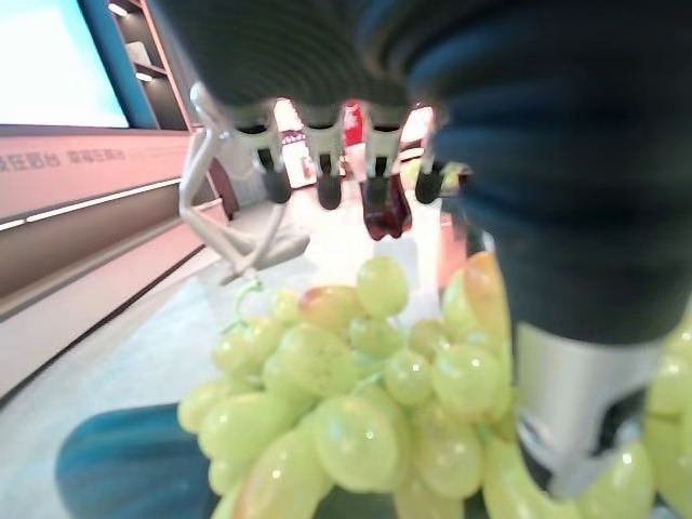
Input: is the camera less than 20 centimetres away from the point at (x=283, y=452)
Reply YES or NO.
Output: YES.
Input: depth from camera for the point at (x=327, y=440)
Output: Approx. 10.5 centimetres.
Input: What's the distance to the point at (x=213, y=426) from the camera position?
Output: Approx. 13.2 centimetres.
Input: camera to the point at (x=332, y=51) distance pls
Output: Approx. 6.9 centimetres.
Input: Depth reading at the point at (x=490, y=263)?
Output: Approx. 13.0 centimetres.
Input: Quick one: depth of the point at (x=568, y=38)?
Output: Approx. 4.0 centimetres.
